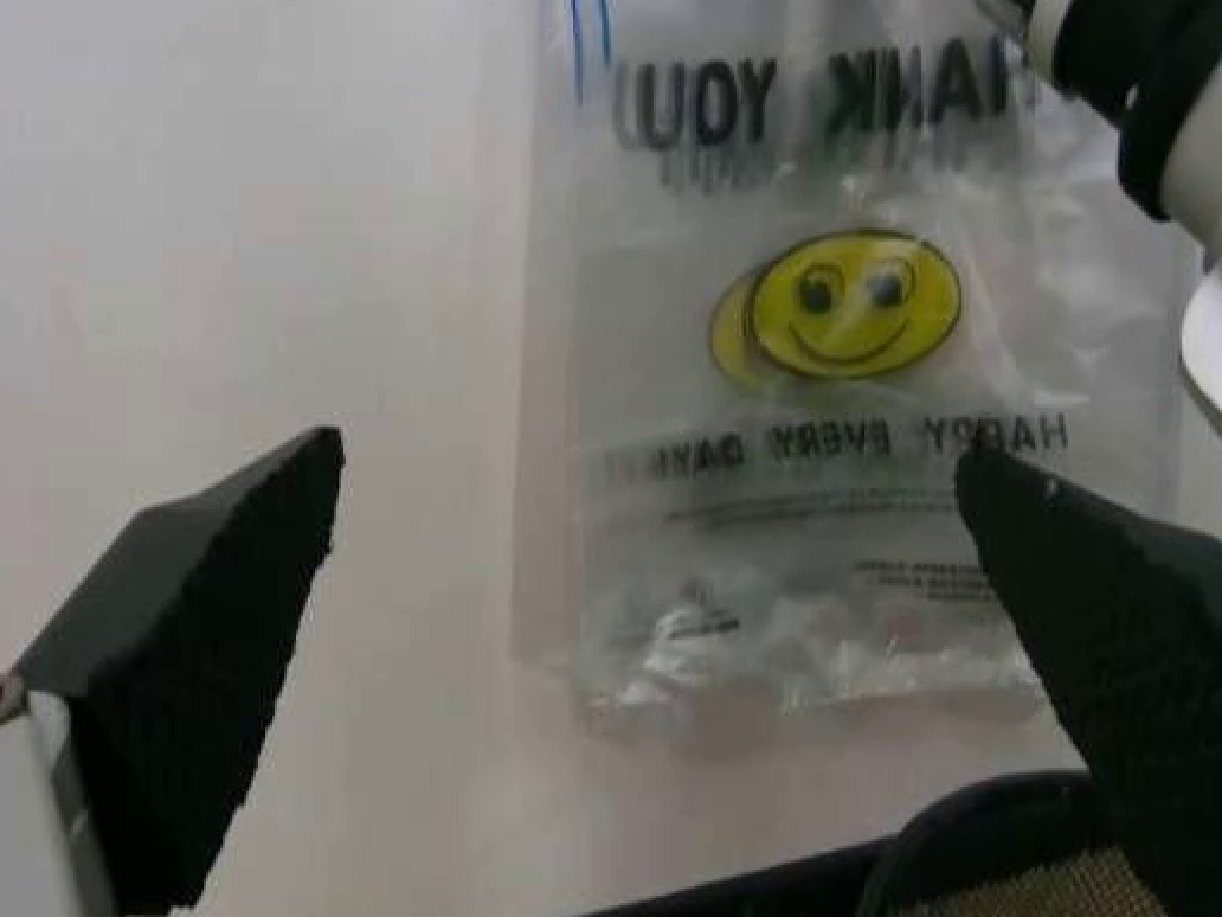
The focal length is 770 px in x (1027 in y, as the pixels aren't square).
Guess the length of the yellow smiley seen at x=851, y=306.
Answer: 13.1 centimeters
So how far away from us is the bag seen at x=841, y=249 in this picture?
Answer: 40.6 centimeters
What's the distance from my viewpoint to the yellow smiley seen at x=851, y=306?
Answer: 41.1 centimeters
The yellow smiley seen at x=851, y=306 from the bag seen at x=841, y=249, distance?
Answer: 2.3 centimeters
